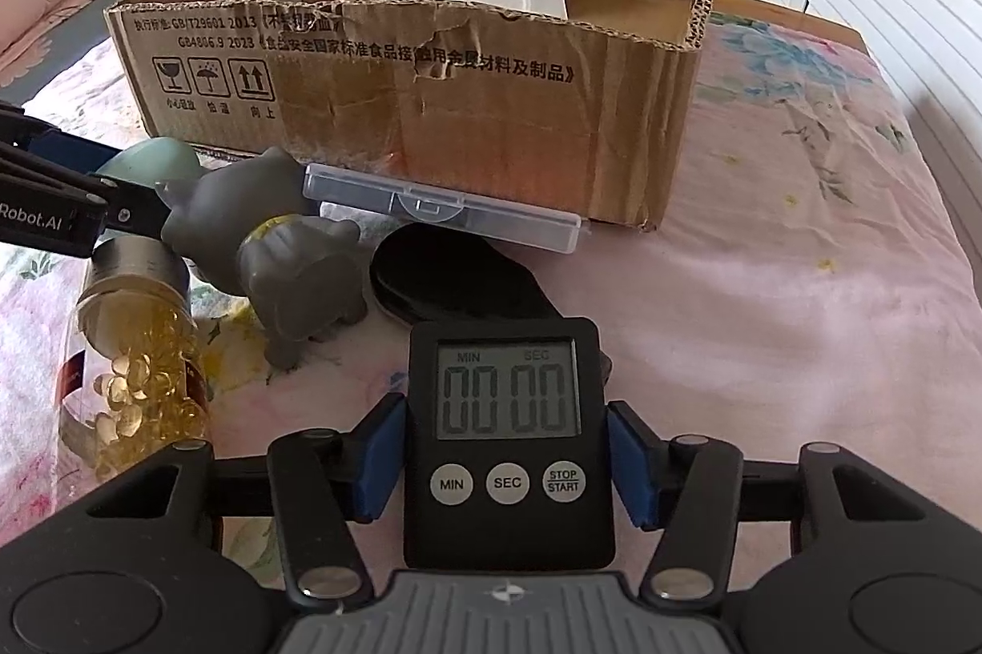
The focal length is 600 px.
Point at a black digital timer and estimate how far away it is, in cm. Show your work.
Pixel: (509, 443)
Edge pixels: (405, 440), (607, 436)
Size in the image = √((607 - 405)² + (440 - 436)²) = 202 px
True size ≈ 3.9 cm
Depth = focal length × true size / size in the image = 600 × 3.9 / 202 = 11.6 cm
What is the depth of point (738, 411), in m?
0.17
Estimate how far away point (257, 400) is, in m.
0.17
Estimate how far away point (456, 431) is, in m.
0.11
